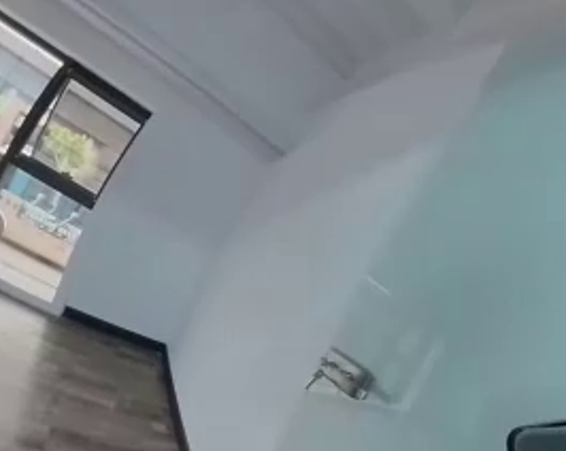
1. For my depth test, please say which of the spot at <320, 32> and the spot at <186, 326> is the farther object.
The spot at <320, 32>.
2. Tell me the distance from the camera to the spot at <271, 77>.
~3.06 metres.
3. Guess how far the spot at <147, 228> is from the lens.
~2.89 metres.
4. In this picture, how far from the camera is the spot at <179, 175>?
~2.97 metres.
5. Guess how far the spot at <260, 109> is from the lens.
~3.04 metres.
